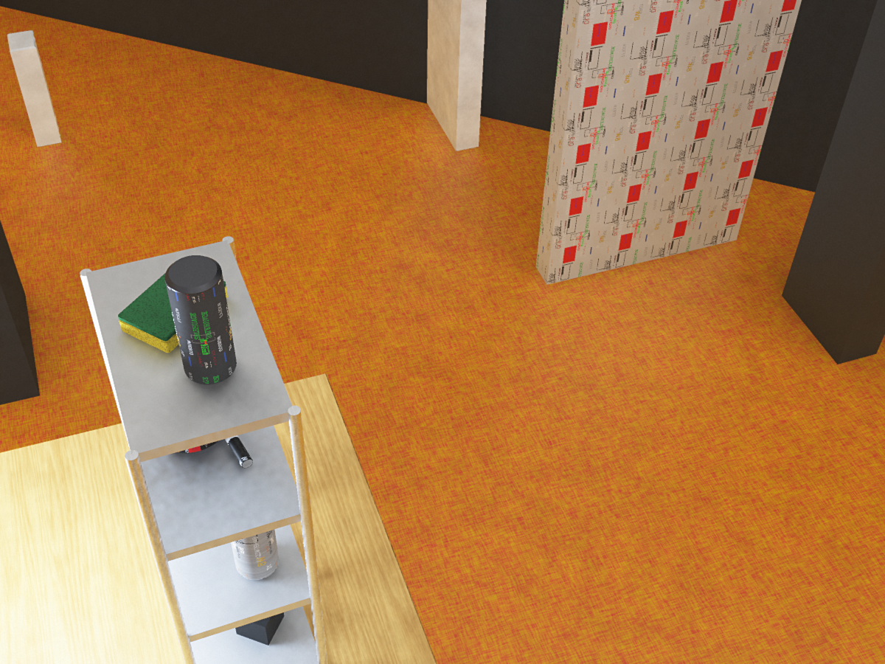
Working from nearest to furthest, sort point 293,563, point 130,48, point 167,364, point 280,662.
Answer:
1. point 167,364
2. point 293,563
3. point 280,662
4. point 130,48

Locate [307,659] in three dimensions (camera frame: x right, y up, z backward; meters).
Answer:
(-0.178, -0.432, -1.495)

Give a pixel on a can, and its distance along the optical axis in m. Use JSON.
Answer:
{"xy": [201, 319], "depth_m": 1.071}

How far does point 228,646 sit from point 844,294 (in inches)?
68.65

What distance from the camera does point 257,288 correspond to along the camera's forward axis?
2884 mm

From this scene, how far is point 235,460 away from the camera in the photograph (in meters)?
1.291

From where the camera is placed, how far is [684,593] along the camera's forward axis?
2.284m

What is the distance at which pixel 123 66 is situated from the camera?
358.1 cm

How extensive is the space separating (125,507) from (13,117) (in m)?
2.091

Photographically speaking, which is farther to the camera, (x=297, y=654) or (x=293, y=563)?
(x=297, y=654)

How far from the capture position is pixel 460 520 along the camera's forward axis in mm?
2398

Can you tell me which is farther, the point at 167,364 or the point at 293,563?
the point at 293,563

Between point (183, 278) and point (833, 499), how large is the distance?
1.823 meters

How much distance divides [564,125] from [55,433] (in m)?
1.340

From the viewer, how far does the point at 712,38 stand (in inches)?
99.51

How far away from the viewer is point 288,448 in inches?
69.21

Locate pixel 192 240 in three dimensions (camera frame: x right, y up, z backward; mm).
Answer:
(-664, 244, -3008)

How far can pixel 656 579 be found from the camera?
2.306 meters
